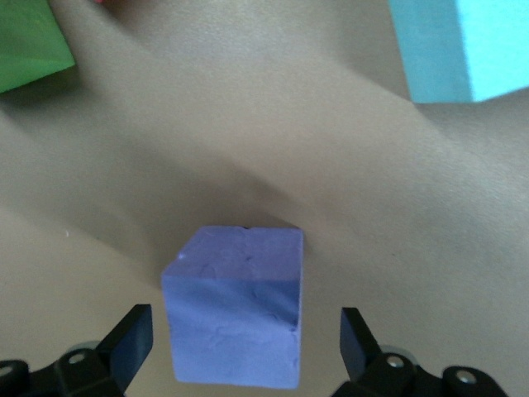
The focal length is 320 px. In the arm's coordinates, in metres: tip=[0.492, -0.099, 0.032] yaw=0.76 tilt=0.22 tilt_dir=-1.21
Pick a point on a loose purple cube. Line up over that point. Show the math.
Loose purple cube: pixel (235, 319)
Spot straight below the gripper: (247, 323)
Gap right in the image ≈ -0.001 m
Gap up in the image ≈ 0.016 m
Image right, in the arm's axes = (cos(yaw), sin(yaw)) = (cos(0.76), sin(0.76)) = (0.725, 0.689)
Image up, in the arm's axes = (-sin(yaw), cos(yaw)) = (-0.689, 0.725)
Move = gap right × image right + gap up × image up = -0.001 × (0.725, 0.689) + 0.016 × (-0.689, 0.725) = (-0.012, 0.011) m
Goal = tip + move = (0.492, -0.099) + (-0.012, 0.011) = (0.480, -0.088) m
Length of the move = √((-0.012)² + 0.011²) = 0.016 m
Already lined up (within 0.02 m)? 0.016 < 0.02, so yes
